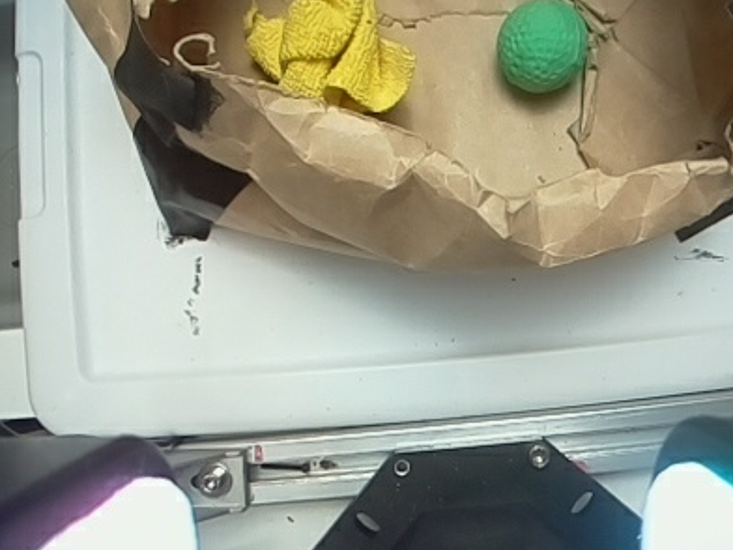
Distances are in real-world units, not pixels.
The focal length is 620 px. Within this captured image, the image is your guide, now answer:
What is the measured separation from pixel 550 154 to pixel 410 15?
0.096 m

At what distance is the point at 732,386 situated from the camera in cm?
28.0

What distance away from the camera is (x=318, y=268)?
0.960ft

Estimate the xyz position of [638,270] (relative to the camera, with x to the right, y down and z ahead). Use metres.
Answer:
(0.129, -0.002, 0.285)

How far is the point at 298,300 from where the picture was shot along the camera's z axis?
29.3cm

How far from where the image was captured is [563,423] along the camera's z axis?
0.930ft

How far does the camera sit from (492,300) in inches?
11.33

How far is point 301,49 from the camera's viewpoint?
0.820ft

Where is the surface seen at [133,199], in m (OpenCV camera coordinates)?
(-0.112, -0.036, 0.299)

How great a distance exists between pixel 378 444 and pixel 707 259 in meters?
0.180

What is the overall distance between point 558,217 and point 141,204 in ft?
0.659

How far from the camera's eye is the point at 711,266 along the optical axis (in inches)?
11.17

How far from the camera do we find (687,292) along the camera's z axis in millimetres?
284

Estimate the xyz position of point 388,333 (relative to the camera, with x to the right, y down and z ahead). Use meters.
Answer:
(0.010, 0.027, 0.290)

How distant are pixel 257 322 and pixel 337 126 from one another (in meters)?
0.132

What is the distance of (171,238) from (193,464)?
0.351 ft

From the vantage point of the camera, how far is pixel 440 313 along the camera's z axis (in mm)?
289
